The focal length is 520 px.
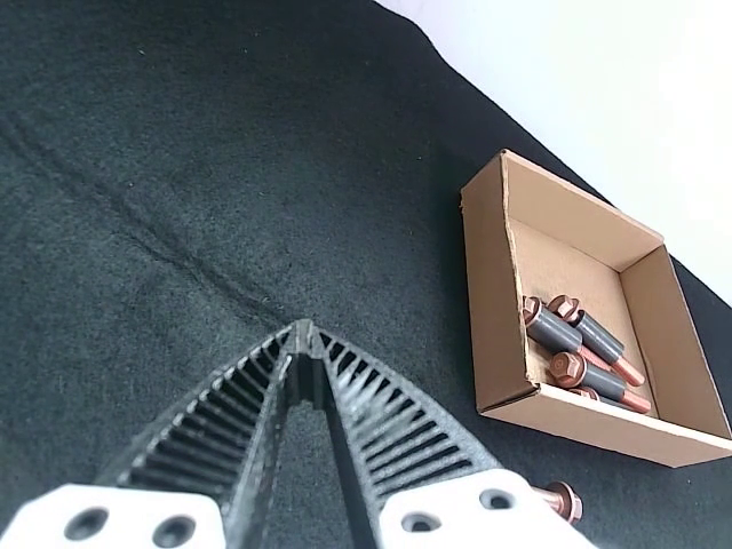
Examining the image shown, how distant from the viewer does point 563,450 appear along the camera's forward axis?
30.6cm

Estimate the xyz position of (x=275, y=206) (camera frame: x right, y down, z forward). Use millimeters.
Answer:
(-53, -38, 293)

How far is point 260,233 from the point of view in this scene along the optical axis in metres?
0.278

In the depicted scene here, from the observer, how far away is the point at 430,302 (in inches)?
12.24

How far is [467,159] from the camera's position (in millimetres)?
430

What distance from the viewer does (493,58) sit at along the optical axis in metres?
0.508

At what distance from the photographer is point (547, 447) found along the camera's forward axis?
0.989 feet

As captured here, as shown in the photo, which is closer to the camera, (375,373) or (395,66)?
(375,373)

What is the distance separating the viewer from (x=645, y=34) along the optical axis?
17.09 inches

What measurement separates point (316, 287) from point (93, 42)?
0.199m

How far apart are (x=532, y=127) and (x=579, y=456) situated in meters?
0.337

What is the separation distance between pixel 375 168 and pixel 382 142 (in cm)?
3.4

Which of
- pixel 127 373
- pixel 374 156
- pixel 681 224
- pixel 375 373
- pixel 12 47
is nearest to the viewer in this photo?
pixel 375 373

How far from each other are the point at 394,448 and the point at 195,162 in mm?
233

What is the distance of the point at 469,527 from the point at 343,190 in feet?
0.891

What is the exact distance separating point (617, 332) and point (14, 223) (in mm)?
399

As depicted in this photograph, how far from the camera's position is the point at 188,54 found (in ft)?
1.110

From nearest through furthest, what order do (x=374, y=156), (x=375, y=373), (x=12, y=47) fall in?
(x=375, y=373) < (x=12, y=47) < (x=374, y=156)

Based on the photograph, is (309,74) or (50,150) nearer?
(50,150)

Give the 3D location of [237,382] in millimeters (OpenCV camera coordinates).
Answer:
(-28, 23, 109)

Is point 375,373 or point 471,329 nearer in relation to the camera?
point 375,373

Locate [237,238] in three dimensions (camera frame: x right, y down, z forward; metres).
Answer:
(-0.068, -0.018, 0.268)

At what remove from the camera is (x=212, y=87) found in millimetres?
330
